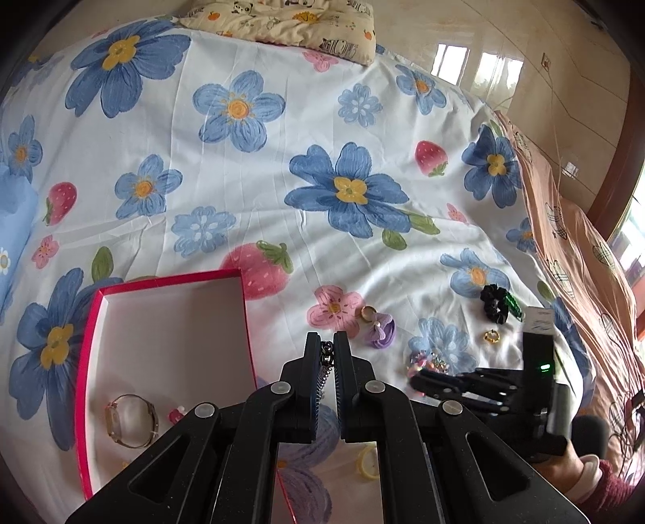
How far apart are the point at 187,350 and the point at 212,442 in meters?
0.217

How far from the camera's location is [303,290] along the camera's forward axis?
1.116ft

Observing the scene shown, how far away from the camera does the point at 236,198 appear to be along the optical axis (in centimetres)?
42.9

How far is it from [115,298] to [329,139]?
1.664 feet

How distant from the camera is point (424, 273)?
40.5cm

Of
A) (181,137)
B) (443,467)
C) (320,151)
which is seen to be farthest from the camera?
(320,151)

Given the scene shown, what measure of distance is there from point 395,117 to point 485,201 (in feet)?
1.264

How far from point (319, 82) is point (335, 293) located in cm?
43.8

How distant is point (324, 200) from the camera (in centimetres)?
48.8

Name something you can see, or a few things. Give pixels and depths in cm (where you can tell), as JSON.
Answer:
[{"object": "watch", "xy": [131, 421]}, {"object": "pillow", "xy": [290, 24]}, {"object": "beads", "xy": [429, 360], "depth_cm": 29.5}, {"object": "gold ring", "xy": [368, 312]}, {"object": "red-rimmed box", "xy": [169, 282], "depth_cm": 26.5}, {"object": "pink quilt", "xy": [572, 250]}]

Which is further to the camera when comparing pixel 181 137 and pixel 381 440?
pixel 181 137

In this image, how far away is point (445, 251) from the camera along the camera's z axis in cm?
46.8

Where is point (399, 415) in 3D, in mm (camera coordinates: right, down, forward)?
(21, 40, 61)

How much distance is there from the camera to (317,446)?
0.651ft

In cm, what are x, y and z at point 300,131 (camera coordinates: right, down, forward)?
(-5.4, -30.4, 45.7)

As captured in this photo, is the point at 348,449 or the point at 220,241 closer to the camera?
the point at 348,449

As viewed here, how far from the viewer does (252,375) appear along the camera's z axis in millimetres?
225

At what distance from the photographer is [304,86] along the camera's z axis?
40.1 centimetres
